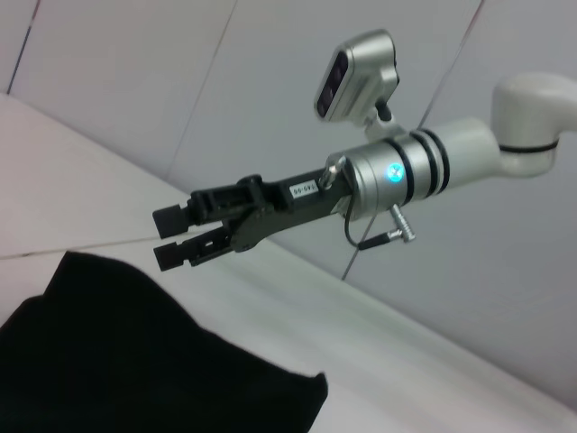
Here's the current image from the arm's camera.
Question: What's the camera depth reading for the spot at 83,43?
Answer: It's about 39.5 in away.

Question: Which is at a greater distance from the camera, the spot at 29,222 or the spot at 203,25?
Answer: It would be the spot at 203,25.

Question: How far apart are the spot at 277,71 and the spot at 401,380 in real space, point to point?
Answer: Somewhere around 20.7 in.

